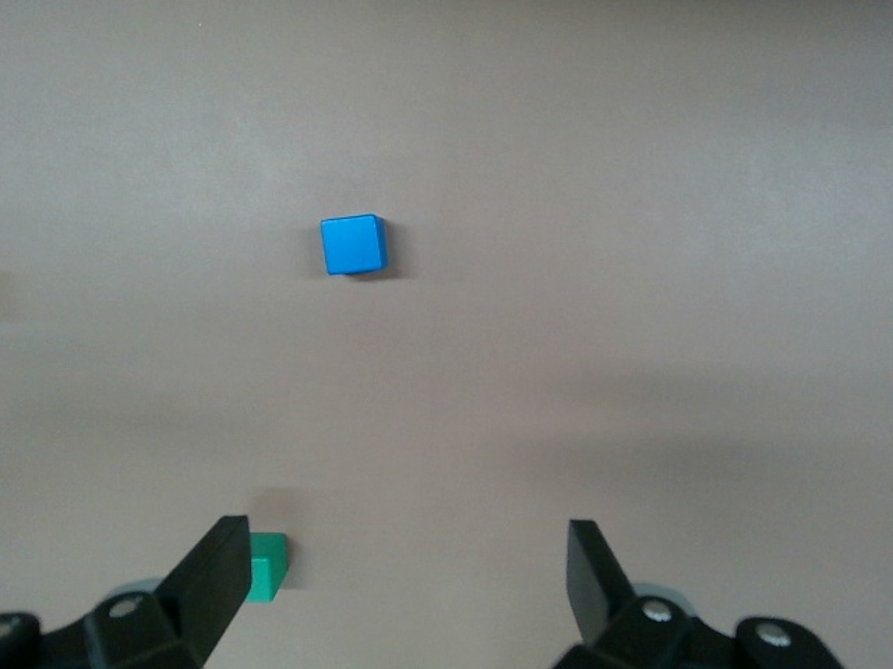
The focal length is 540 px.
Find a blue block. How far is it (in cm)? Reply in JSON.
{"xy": [355, 244], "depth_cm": 47.9}
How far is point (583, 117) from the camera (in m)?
0.503
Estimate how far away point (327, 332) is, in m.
0.542
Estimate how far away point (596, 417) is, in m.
0.553
